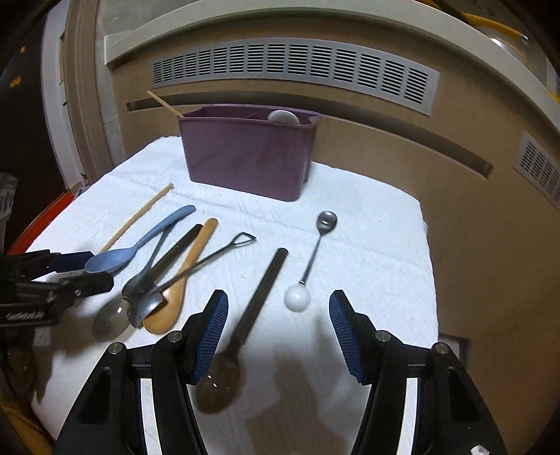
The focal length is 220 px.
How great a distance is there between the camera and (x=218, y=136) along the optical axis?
24.2cm

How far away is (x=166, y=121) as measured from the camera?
0.426 m

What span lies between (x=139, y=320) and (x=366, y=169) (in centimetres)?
38.3

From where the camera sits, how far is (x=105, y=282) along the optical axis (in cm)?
13.8

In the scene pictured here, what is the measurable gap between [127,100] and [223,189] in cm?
50.0

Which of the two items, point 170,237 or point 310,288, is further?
point 170,237

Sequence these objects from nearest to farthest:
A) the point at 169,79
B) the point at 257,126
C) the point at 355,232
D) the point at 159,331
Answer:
the point at 159,331 < the point at 257,126 < the point at 355,232 < the point at 169,79

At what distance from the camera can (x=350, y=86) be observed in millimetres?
258

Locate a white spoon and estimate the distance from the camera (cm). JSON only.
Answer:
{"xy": [282, 116], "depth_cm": 20.0}

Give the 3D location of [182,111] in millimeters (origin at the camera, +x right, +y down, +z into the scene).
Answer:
(-218, -287, 394)

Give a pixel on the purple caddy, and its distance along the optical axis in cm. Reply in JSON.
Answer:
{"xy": [245, 158], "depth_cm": 25.3}

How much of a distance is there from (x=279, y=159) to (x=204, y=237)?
12.3 cm

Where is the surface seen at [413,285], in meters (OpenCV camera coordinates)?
(0.144, 0.051, 0.193)

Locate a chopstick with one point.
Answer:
(164,103)

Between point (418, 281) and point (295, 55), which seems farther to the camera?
point (295, 55)

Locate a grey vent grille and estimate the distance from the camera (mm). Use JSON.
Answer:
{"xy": [294, 67], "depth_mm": 266}

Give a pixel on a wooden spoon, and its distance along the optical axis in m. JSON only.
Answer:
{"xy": [199, 245], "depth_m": 0.214}

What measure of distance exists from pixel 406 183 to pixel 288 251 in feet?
0.855

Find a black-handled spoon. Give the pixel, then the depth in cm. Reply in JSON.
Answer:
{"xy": [261, 291], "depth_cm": 18.6}

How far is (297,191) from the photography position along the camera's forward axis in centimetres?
27.3

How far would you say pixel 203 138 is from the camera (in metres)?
0.249

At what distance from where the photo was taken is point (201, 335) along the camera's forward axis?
0.254 feet

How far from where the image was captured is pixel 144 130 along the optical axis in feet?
1.532
